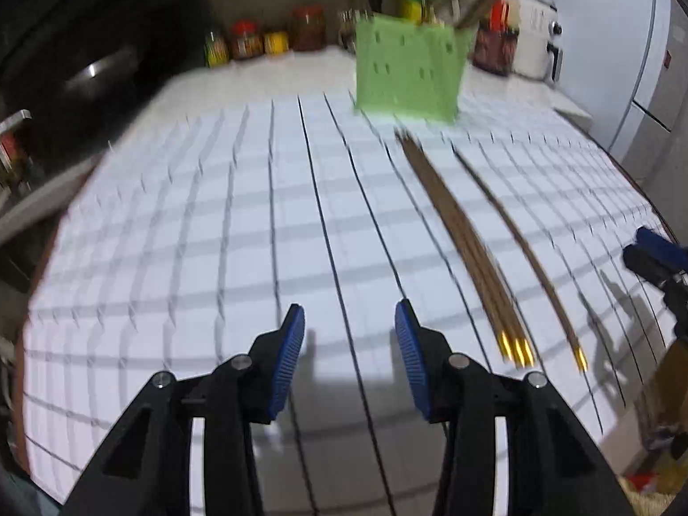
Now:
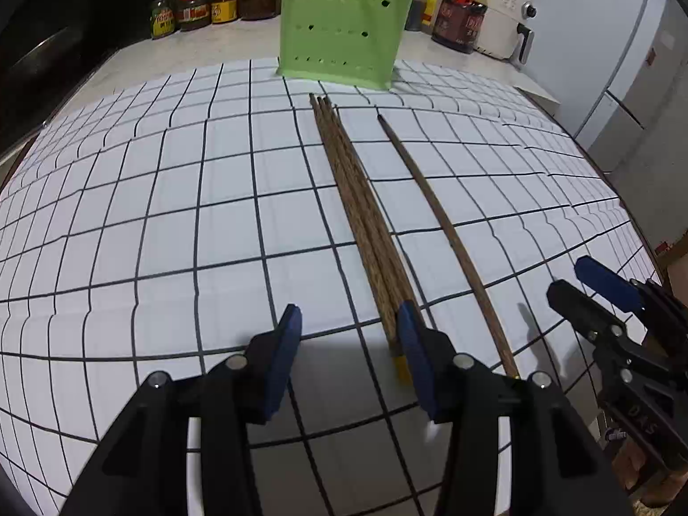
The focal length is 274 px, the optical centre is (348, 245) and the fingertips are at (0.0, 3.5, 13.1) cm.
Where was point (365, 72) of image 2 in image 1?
[433, 107]
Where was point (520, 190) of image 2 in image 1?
[567, 204]
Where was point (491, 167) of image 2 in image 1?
[544, 186]
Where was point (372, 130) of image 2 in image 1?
[451, 161]
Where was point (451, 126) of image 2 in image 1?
[509, 153]
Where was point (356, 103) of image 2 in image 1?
[433, 136]
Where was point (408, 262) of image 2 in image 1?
[498, 270]
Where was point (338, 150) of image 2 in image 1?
[430, 179]
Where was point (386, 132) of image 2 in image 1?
[462, 161]
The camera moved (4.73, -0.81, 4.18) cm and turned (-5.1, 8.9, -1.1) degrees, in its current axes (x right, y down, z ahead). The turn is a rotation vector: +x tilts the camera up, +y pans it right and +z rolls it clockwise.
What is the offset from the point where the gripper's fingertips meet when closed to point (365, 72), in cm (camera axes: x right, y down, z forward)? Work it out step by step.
Match in image 1: (433, 107)
Lens distortion: too large to triangulate
Depth: about 26.6 cm
Right of the camera: about 1.9 cm
Down from the camera: about -19.7 cm
Offset = (right, down, depth) - fingertips = (1.9, -19.7, 26.6) - (0.0, 3.5, 13.1) = (1.9, -23.2, 13.5) cm
Would the fingertips close on that exact spot? no
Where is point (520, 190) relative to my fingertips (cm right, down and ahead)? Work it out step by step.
Match in image 1: (567, 204)
Lens distortion: too large to triangulate
Depth: about 21.9 cm
Right of the camera: about 16.3 cm
Down from the camera: about -5.2 cm
Offset = (right, down, depth) - fingertips = (16.3, -5.2, 21.9) - (0.0, 3.5, 13.1) = (16.3, -8.7, 8.8) cm
Would the fingertips close on that exact spot? no
